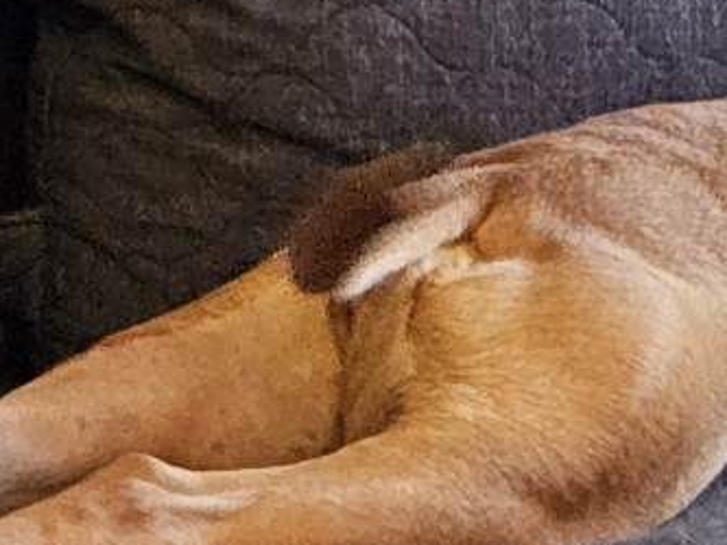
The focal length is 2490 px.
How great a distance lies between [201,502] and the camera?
1.58m

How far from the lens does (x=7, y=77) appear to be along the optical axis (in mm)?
2213

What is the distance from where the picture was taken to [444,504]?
5.14 feet

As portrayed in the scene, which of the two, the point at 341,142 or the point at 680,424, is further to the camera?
the point at 341,142

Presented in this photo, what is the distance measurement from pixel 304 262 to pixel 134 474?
0.94 ft

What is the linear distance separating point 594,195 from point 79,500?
0.42m

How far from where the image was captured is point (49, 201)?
7.01 ft

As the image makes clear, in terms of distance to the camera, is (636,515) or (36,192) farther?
(36,192)

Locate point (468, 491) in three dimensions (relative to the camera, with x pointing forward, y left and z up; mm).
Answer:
(1573, -66, -138)

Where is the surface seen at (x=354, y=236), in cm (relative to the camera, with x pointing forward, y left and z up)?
(180, 1, 3)

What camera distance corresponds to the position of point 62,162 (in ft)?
6.97

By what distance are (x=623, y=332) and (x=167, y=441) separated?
34 cm

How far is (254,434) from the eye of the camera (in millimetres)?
1782

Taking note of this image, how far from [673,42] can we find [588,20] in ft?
0.24

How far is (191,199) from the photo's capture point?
2049mm

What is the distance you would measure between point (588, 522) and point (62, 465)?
14.5 inches

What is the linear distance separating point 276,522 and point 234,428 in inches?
8.8

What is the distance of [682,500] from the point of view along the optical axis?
1.65 metres

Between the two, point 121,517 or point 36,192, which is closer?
point 121,517

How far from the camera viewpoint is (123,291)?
2.07 meters

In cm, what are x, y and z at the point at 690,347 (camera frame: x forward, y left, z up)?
(166, -22, -5)
